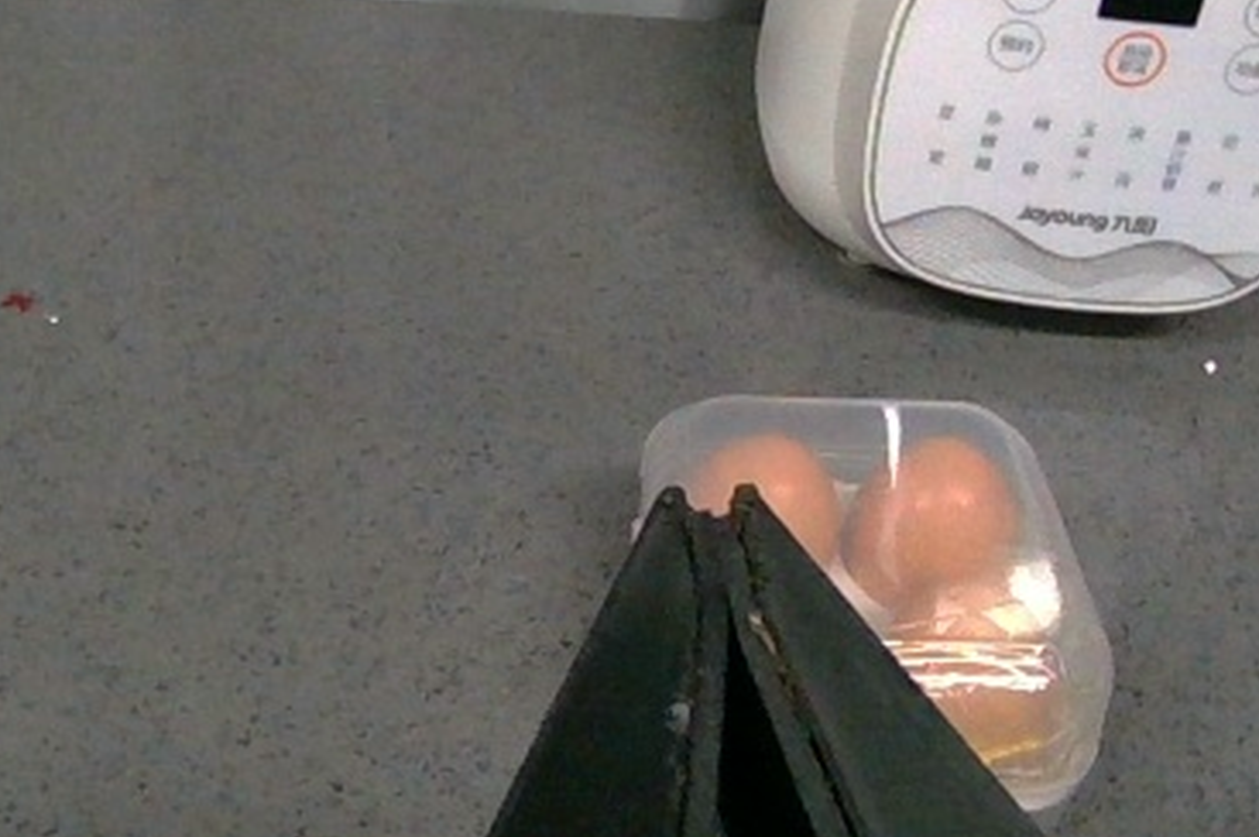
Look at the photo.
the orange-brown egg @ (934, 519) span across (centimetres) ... 4
